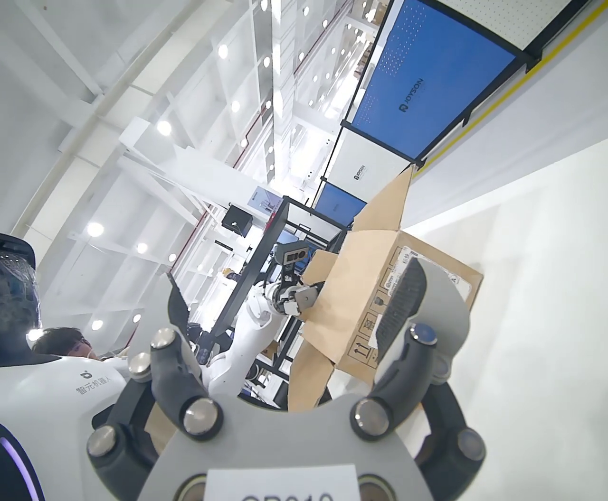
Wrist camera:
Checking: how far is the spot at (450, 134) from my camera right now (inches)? 94.0 in from the camera.
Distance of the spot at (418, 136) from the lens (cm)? Close to 252.2 cm.
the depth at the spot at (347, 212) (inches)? Approximately 165.6 in.
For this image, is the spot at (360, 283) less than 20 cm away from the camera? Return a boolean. false
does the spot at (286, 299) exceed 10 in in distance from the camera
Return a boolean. true
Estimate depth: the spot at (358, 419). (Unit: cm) About 5.6 cm.
